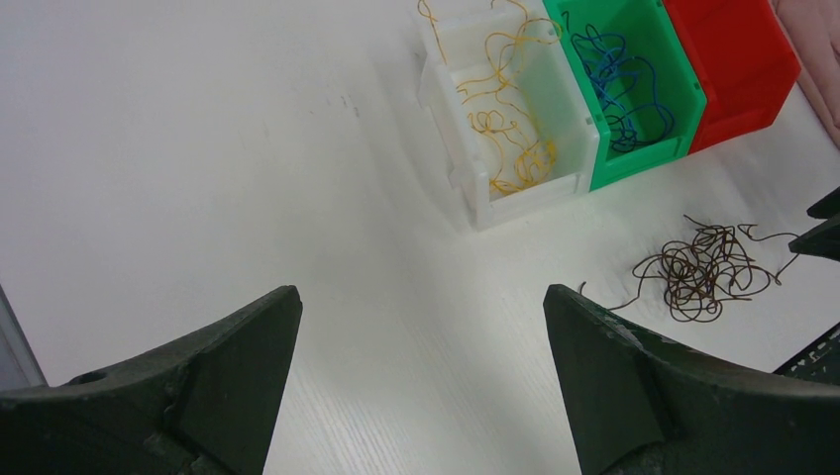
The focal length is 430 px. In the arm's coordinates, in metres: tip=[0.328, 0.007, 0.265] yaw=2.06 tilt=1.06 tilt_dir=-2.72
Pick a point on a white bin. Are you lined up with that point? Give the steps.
White bin: pixel (547, 83)
Where the gripper would land if lowered straight down: (389, 306)
Error right in the image ≈ 0.145 m
Error up in the image ≈ 0.206 m
Image right, in the arm's axes = (cos(yaw), sin(yaw)) = (cos(2.06), sin(2.06)) = (-0.470, 0.883)
Image up, in the arm's axes = (-sin(yaw), cos(yaw)) = (-0.883, -0.470)
Move = error right × image right + error up × image up = 0.145 × (-0.470, 0.883) + 0.206 × (-0.883, -0.470) = (-0.250, 0.031) m
Target = tip + move = (0.328, 0.007) + (-0.250, 0.031) = (0.078, 0.038) m
Length of the move = √((-0.250)² + 0.031²) = 0.252 m
Lined up (within 0.02 m)? 0.252 ≥ 0.02, so no
